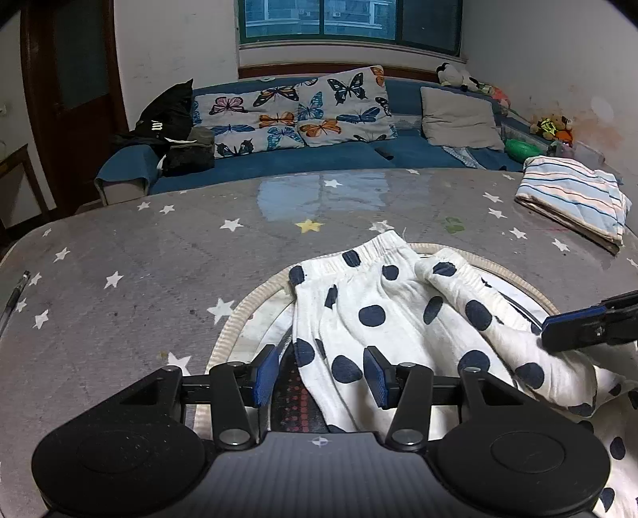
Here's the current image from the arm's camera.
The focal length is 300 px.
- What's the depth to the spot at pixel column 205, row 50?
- About 1329 mm.
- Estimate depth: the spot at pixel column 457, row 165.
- About 1371 mm.
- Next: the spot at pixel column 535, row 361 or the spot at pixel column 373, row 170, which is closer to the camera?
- The spot at pixel column 535, row 361.
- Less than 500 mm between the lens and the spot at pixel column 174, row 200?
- Yes.
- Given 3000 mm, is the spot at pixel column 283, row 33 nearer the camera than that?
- Yes.
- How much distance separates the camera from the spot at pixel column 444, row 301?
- About 193 mm.
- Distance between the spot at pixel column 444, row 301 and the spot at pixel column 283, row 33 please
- About 2709 mm.
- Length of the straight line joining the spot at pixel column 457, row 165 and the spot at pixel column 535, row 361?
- About 1507 mm.
